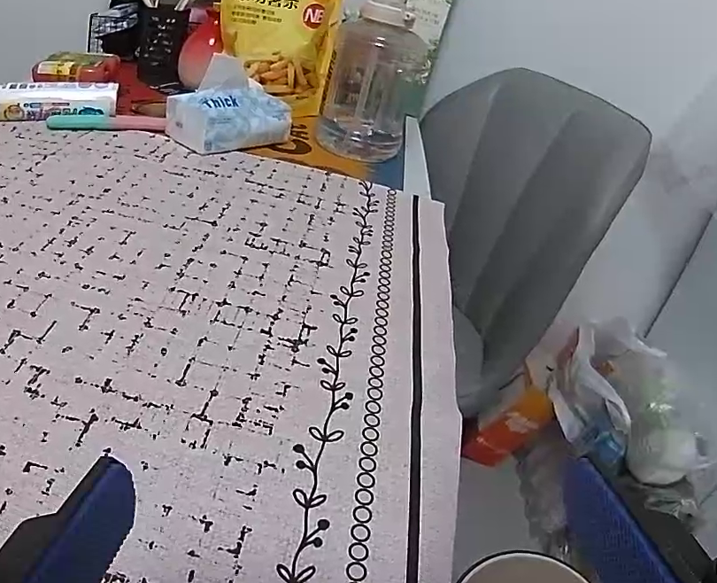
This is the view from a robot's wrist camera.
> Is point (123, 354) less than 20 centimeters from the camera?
no
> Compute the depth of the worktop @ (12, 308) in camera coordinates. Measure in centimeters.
32
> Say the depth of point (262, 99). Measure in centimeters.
64
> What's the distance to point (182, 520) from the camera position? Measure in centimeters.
24
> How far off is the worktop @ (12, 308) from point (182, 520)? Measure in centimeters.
20
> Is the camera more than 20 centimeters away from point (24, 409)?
yes
